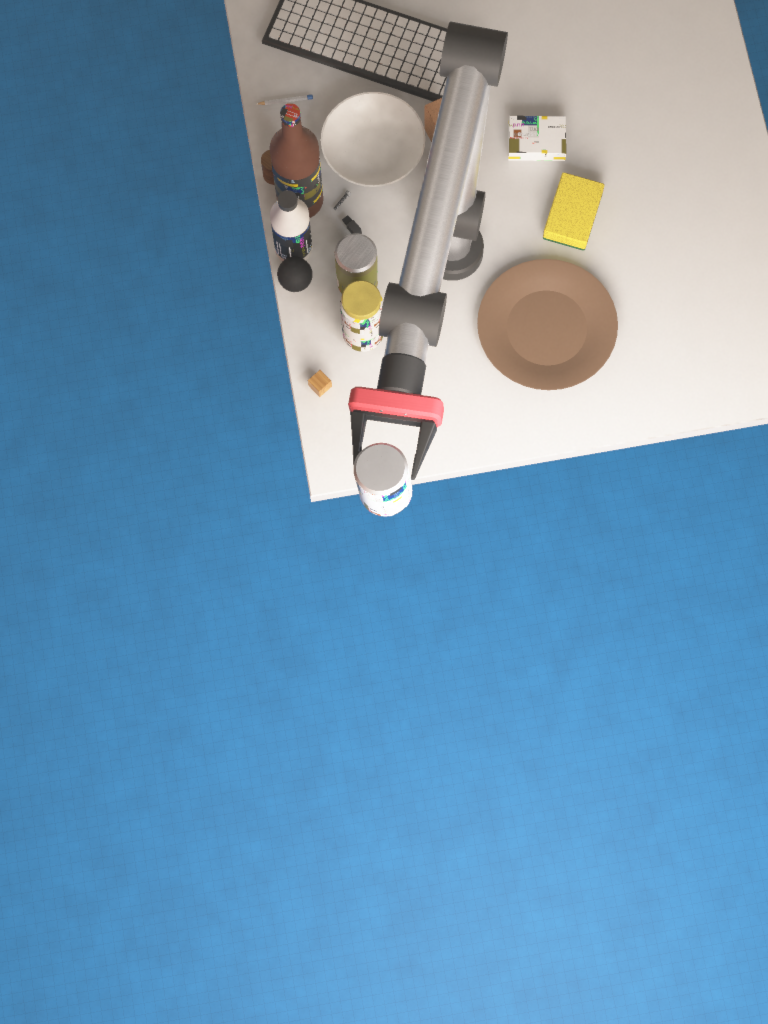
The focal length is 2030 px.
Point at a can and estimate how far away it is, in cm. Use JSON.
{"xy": [383, 479], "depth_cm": 272.7}
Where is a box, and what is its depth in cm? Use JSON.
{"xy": [537, 138], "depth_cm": 330.9}
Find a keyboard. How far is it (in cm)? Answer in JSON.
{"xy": [362, 42], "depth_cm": 337.8}
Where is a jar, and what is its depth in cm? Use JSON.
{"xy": [361, 315], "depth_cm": 309.7}
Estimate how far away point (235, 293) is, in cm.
414.3
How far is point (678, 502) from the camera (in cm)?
400.9
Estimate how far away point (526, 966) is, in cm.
376.0
